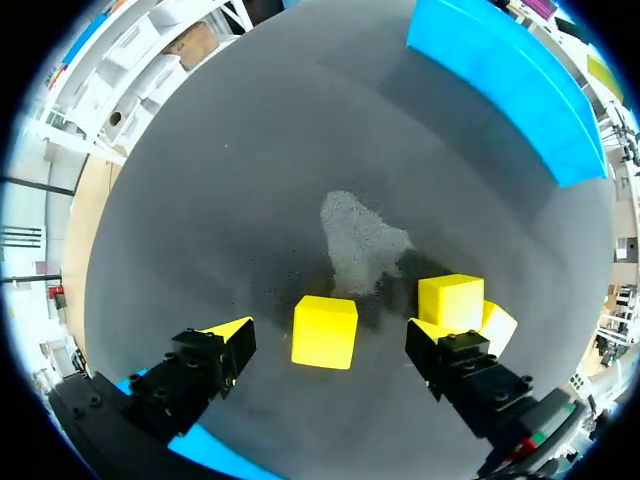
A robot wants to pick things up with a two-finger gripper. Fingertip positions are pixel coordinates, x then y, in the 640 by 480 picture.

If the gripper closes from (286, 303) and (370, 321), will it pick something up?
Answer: Yes

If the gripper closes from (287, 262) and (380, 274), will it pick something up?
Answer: No

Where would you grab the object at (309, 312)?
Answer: [[281, 317], [371, 329]]

